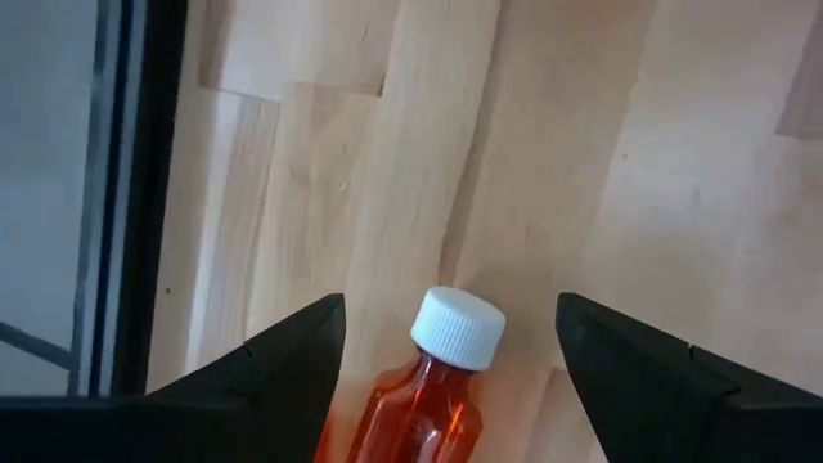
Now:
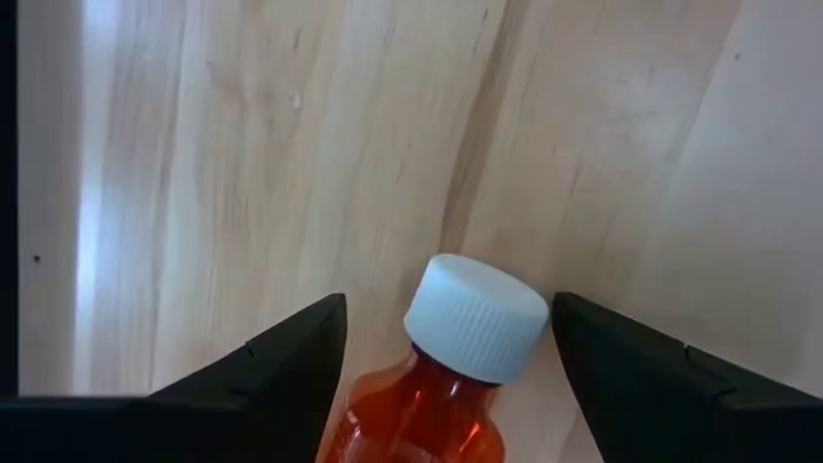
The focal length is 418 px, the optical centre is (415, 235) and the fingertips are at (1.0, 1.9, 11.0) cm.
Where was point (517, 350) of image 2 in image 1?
[487, 347]
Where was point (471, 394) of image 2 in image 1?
[458, 379]
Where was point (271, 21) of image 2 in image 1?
[329, 137]
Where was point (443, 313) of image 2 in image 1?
[435, 323]
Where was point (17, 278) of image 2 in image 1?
[154, 302]
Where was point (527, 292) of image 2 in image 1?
[491, 308]
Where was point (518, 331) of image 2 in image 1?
[486, 334]
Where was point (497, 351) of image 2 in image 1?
[472, 348]
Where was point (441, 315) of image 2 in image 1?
[434, 325]
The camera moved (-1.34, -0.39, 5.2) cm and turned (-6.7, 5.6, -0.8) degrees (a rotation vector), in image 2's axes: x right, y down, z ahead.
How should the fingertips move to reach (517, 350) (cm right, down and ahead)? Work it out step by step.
Same point in image 1: (487, 347)
Lens distortion: small
Without the rotation = (487, 347) rotated by (6.7, -5.6, 0.8) degrees = (443, 296)
Disparity in x = 443 − 517 = -74 px
Pixels from centre = 443 − 415 = 28 px
Depth = (focal length × move right − pixels from centre × move ahead) ÷ disparity = (418 × (-1.34) − 28 × 5.2) ÷ (-74) = (-560.12 − 145.6) ÷ (-74) = -705.72 ÷ (-74) = 9.5 cm
Right of the camera = (x − centre x) × depth ÷ focal length = (517 − 415) × 9.5 ÷ 418 = 2.3 cm
Down from the camera = (y − centre y) × depth ÷ focal length = (350 − 235) × 9.5 ÷ 418 = 2.6 cm
Offset = (right, down, depth) − fingertips = (2.3, 2.6, 9.5) − (1.0, 1.9, 11.0) = (1.3, 0.7, -1.5) cm
Between the fingers? yes
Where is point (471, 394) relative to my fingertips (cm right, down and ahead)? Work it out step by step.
Same point in image 1: (458, 379)
Lens distortion: small
Without the rotation = (458, 379) rotated by (6.7, -5.6, 0.8) degrees = (415, 326)
Disparity in y = 326 − 394 = -68 px
Pixels from centre = 326 − 235 = 91 px
Depth = (focal length × move down − pixels from centre × move ahead) ÷ disparity = (418 × (-0.39) − 91 × 5.2) ÷ (-68) = (-163.02 − 473.2) ÷ (-68) = -636.22 ÷ (-68) = 9.4 cm
Right of the camera = (x − centre x) × depth ÷ focal length = (471 − 415) × 9.4 ÷ 418 = 1.3 cm
Down from the camera = (y − centre y) × depth ÷ focal length = (394 − 235) × 9.4 ÷ 418 = 3.6 cm
Offset = (right, down, depth) − fingertips = (1.3, 3.6, 9.4) − (1.0, 1.9, 11.0) = (0.3, 1.7, -1.6) cm
Between the fingers? maybe
